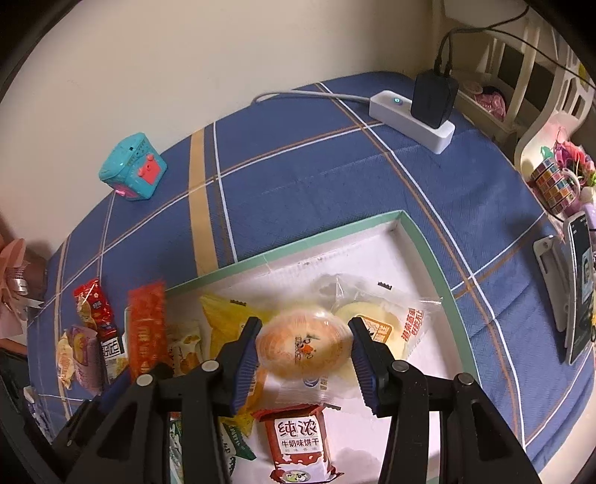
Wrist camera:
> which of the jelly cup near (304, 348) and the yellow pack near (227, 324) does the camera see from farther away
The yellow pack.
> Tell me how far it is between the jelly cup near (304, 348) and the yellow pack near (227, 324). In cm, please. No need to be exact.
Estimated: 8 cm.
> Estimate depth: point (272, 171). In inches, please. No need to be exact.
10 in from the camera.
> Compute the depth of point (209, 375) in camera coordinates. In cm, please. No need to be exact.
Somewhere near 7 cm.
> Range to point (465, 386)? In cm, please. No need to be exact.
I'd estimate 6 cm.
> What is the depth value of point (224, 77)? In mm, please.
Roughly 260 mm from the viewpoint.
